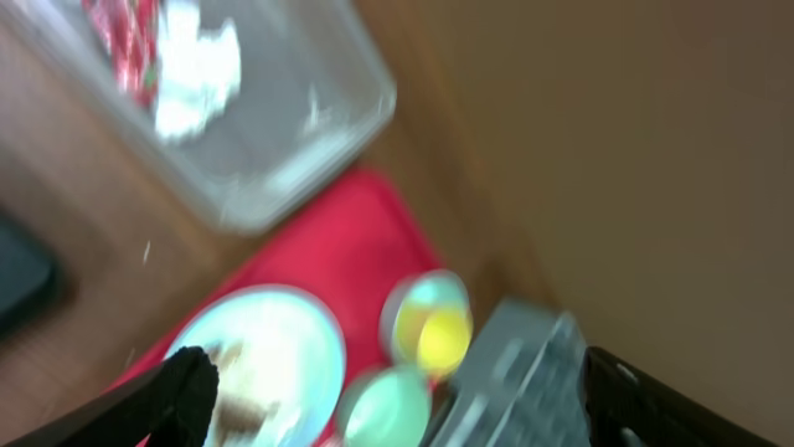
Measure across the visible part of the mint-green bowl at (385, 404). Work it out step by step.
Physical size: about 11.0 cm
Edge pixels: (339, 406), (429, 406)
Size in pixels = 429 - 339 = 90 px
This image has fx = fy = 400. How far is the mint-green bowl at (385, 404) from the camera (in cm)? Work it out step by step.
Depth = focal length * physical size / size in pixels = 400 * 11.0 / 90 = 48.9 cm
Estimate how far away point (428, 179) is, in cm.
53.3
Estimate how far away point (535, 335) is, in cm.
55.7
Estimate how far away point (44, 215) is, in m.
0.30
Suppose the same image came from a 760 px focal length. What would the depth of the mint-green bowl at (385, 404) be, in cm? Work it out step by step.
Depth = focal length * physical size / size in pixels = 760 * 11.0 / 90 = 92.9 cm
